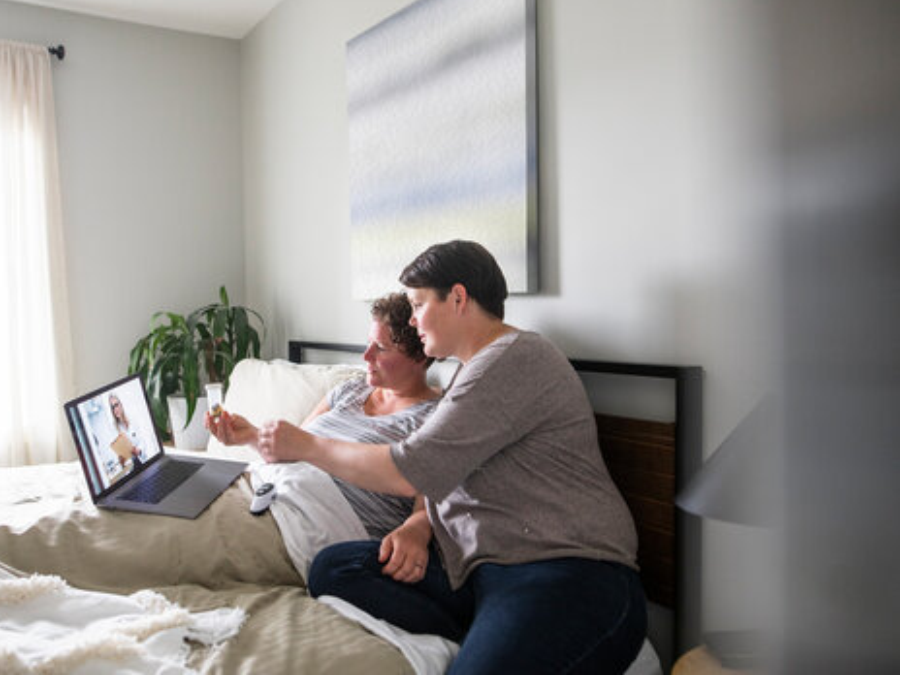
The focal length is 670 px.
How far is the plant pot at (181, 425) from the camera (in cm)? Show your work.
Endpoints: (185, 398), (185, 450)
Physical size ≈ 22.7 cm
Size in pixels = 450 − 398 = 52 px
Distance = focal length × physical size ÷ size in pixels = 670 × 22.7 ÷ 52 = 292.5 cm
